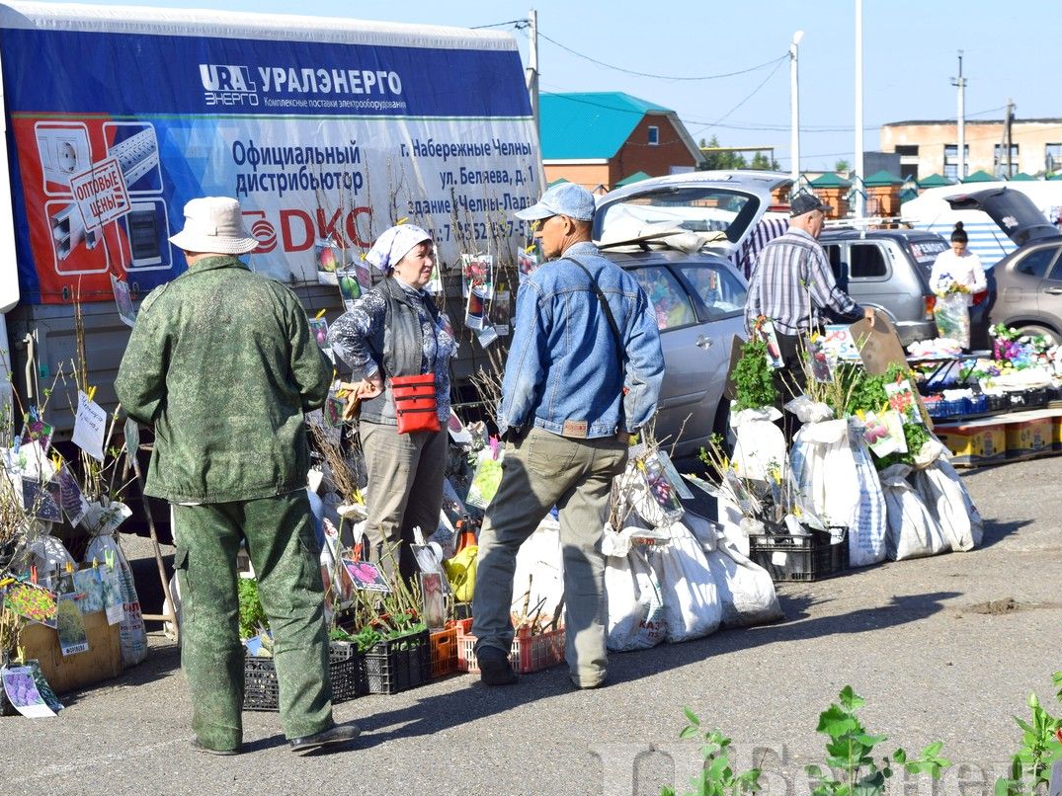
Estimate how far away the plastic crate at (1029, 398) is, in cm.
1428.9
